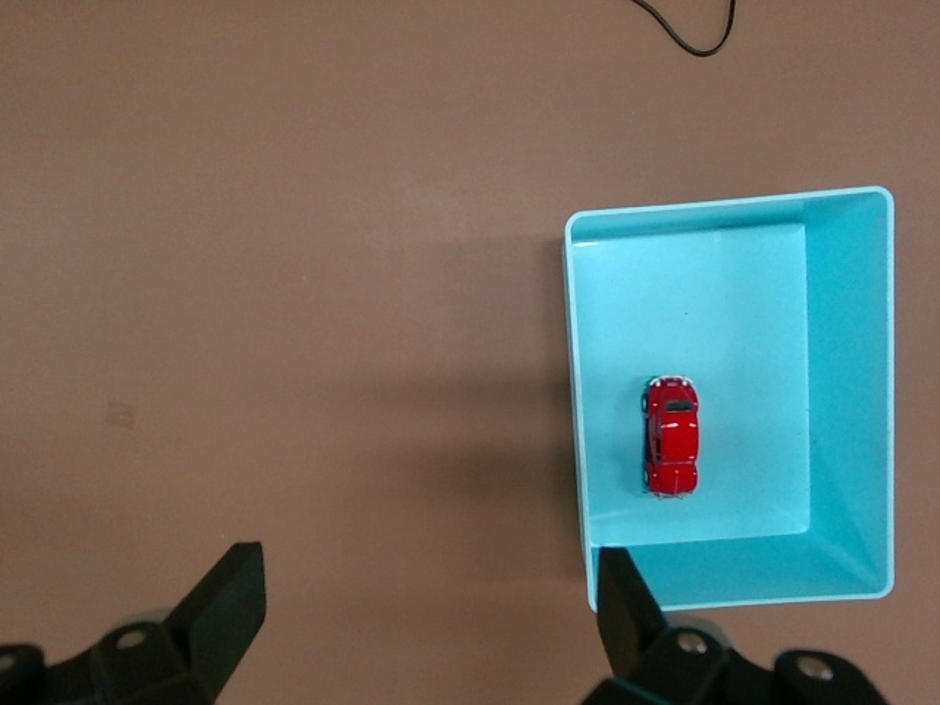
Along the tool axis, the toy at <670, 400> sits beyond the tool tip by 0.34 metres.
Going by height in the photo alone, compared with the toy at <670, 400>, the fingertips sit lower.
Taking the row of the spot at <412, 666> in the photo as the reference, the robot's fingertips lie above it.
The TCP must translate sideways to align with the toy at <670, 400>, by 0.19 metres right.
